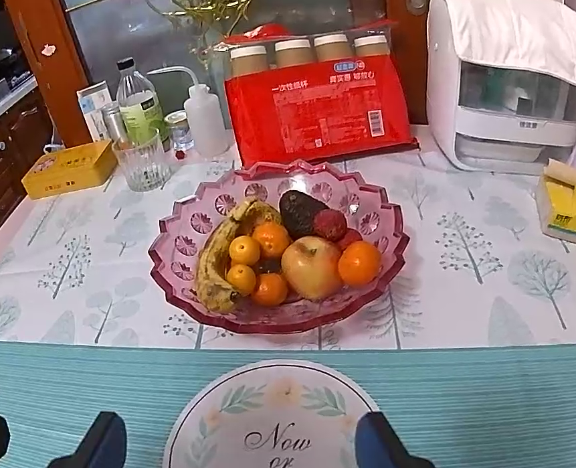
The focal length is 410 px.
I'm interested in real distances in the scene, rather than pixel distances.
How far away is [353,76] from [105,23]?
1.617 feet

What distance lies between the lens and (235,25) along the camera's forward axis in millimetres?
691

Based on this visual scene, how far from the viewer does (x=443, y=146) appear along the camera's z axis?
2.086ft

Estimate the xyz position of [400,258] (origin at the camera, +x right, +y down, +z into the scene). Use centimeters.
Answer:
(10.9, 2.1, 38.6)

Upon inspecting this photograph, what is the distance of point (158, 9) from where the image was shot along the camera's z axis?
0.679 m

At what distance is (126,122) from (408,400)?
2.130 feet

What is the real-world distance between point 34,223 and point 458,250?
2.252 ft

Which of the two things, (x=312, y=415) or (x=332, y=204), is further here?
(x=332, y=204)

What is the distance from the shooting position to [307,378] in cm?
37.0

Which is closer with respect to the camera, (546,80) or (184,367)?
(184,367)

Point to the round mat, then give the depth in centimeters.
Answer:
(273, 464), 30.6 centimeters

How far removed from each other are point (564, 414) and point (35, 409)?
559 mm

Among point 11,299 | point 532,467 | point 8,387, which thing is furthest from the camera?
point 11,299

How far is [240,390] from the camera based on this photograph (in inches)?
14.35

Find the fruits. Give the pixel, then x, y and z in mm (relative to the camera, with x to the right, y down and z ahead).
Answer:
(312, 268), at (24, 34, 403)

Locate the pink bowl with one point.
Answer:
[380, 230]

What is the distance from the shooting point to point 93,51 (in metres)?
0.714

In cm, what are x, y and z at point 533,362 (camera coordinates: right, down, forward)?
(26.1, 11.9, 35.6)

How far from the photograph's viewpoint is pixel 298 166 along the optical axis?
534 mm

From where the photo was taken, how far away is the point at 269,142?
0.609m
